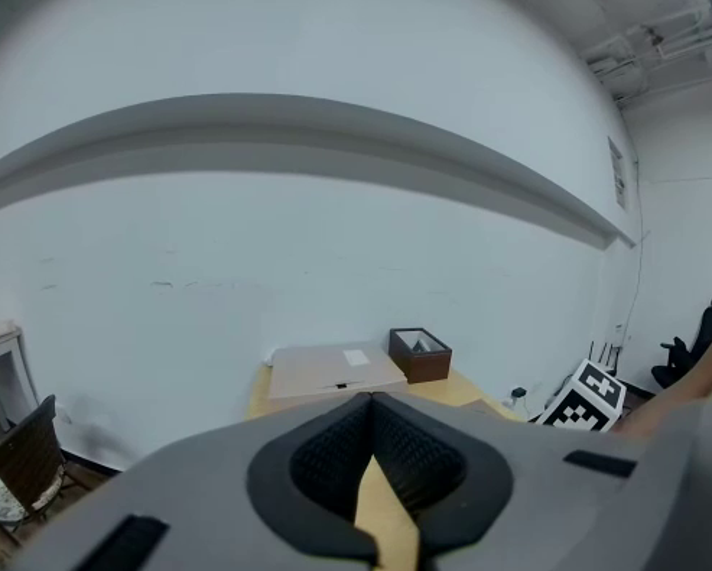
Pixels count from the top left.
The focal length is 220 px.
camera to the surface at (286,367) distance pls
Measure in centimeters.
52
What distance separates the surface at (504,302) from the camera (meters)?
0.85
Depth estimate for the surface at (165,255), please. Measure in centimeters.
54
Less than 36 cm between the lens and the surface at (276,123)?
no
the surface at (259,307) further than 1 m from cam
no
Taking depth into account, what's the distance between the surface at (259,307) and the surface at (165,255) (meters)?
0.34
